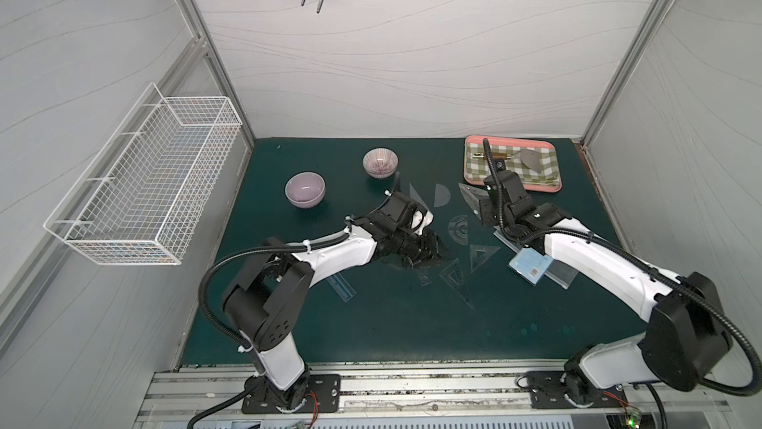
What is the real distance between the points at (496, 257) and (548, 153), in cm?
43.6
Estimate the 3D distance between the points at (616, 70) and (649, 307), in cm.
84.3
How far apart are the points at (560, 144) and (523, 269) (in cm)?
51.6
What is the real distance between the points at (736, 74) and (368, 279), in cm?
93.2
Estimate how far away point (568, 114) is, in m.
1.200
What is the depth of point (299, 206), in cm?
102.3
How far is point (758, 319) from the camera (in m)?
0.489
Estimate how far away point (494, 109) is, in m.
1.197
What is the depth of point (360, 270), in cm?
93.8
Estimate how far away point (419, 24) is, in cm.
94.3
